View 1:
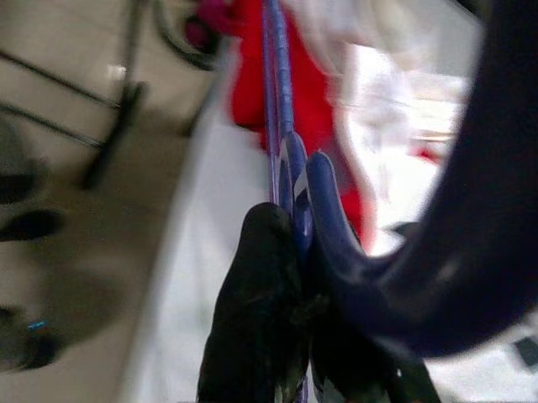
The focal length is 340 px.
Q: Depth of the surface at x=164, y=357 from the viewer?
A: 7.5 inches, roughly.
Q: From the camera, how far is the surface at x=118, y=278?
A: It's roughly 32.7 inches from the lens.
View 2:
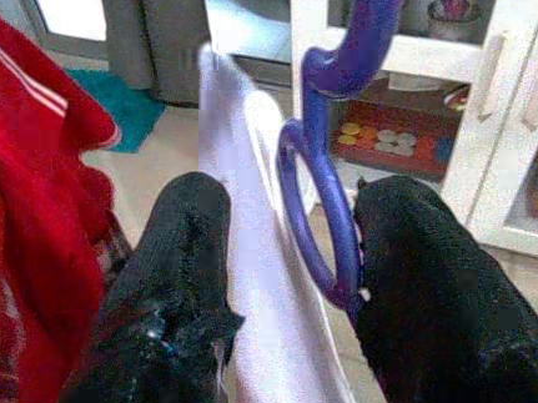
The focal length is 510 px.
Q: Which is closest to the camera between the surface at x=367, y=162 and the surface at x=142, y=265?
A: Looks like the surface at x=142, y=265.
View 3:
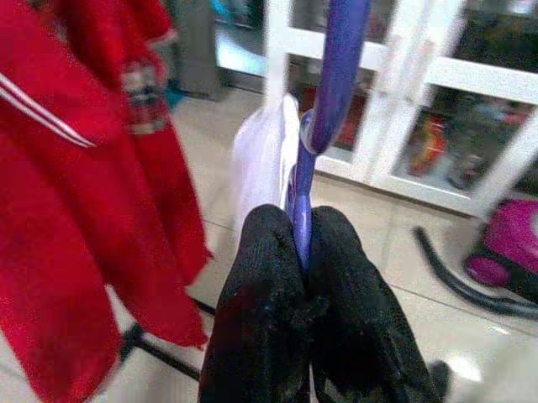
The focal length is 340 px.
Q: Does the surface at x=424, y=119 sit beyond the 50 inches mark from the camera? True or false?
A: false
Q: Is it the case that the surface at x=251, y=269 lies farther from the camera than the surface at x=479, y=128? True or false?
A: false
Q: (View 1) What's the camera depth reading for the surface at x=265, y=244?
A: Roughly 2.7 inches.
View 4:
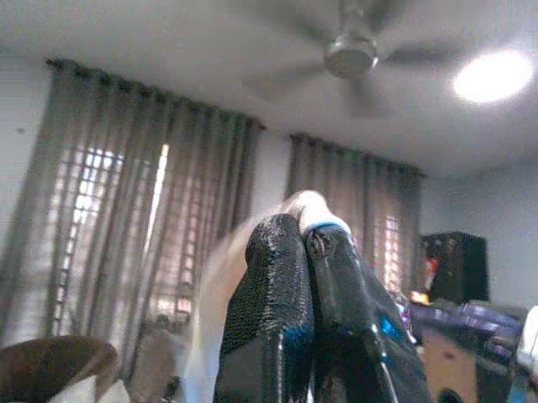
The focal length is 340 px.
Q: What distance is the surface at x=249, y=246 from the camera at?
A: Estimated at 3.1 inches.
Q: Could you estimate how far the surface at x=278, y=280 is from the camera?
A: About 2.6 inches from the camera.
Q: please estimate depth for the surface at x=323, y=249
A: Roughly 3.0 inches.
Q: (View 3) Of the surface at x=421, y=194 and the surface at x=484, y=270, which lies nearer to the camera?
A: The surface at x=484, y=270 is nearer the lens.
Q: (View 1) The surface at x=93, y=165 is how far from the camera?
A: 33.2 inches.
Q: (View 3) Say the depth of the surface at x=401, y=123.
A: Estimated at 34.5 inches.
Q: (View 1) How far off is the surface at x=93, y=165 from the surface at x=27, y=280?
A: Around 11.7 inches, point to point.
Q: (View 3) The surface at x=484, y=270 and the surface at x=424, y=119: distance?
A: Just about 16.5 inches.
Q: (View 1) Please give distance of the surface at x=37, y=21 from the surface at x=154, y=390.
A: Around 44.6 inches.
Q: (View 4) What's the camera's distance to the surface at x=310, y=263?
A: That's 2.9 inches.
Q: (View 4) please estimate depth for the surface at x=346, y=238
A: 3.2 inches, roughly.
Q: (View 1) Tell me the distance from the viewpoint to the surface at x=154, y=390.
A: 7.1 inches, roughly.
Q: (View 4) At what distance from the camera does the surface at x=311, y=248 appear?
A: The camera is 3.1 inches from the surface at x=311, y=248.
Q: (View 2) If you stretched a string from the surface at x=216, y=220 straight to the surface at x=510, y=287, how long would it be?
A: I'd say 1.7 inches.
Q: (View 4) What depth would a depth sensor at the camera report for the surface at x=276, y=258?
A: It's roughly 2.7 inches from the lens.
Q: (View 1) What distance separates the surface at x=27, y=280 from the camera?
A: About 30.4 inches from the camera.
